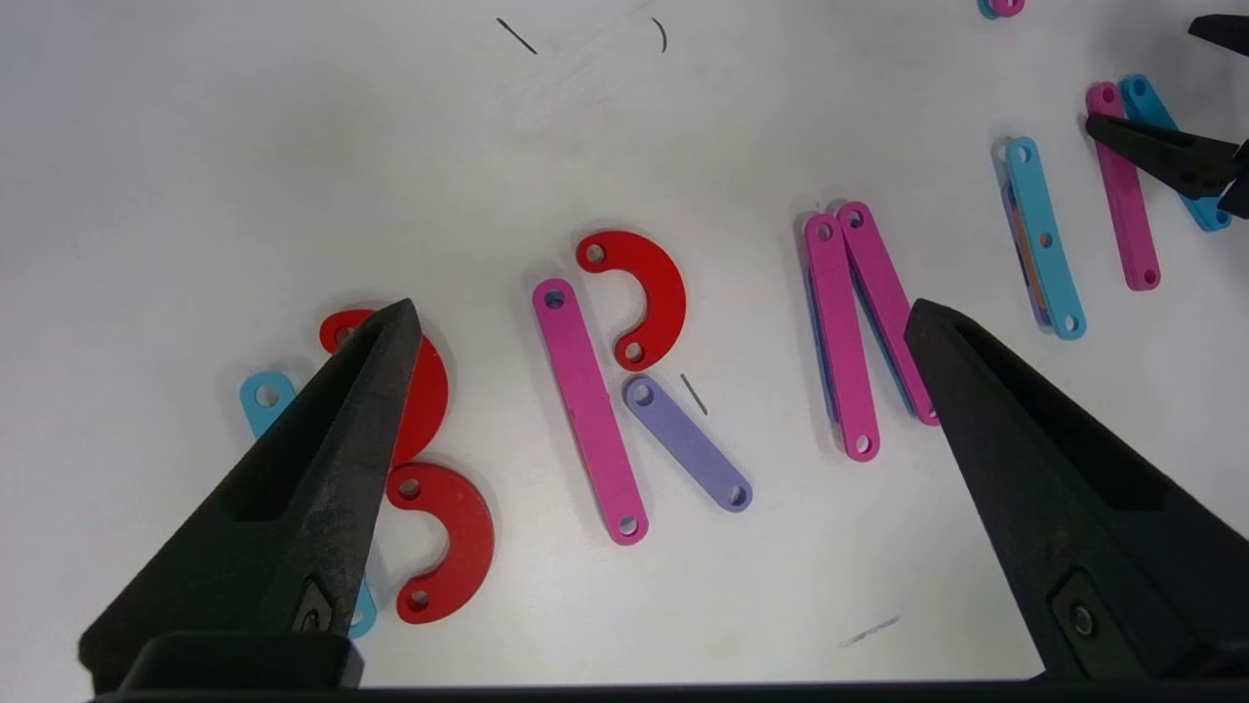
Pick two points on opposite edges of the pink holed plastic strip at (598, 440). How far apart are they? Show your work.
Real size ≈ 13.1 cm
Opposite edges: (547, 280), (632, 543)
Size in pixels = √((632 − 547)² + (543 − 280)²) = 276 px
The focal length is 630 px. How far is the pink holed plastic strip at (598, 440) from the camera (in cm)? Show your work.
Distance from the camera = focal length × real size / size in pixels = 630 × 13.1 / 276 = 29.9 cm
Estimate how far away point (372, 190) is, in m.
0.280
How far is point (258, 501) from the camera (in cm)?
7.9
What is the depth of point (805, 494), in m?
0.333
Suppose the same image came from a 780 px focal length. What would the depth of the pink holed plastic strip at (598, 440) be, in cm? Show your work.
Distance from the camera = focal length × real size / size in pixels = 780 × 13.1 / 276 = 37.0 cm
